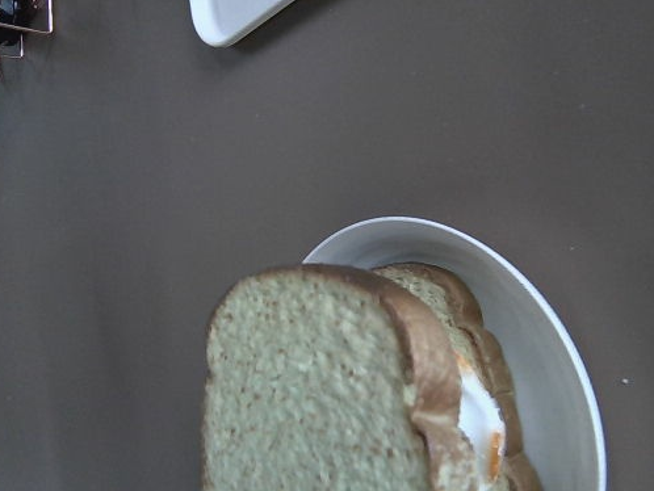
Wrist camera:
How far into the scene is point (522, 456), counting from the camera?
Answer:
10.5 inches
In this image, which is closer: point (418, 155) or point (177, 80)?
Answer:
point (418, 155)
How far off is point (221, 315) from whoever took this picture?
Answer:
7.2 inches
Next, the distance between point (544, 280) and point (177, 80).
Answer:
12.9 inches
At what distance from the camera does point (564, 343) appear?
Answer:
9.0 inches
From the camera's point of view, is point (544, 280) more than 16 inches away? Yes or no?
Answer:
no
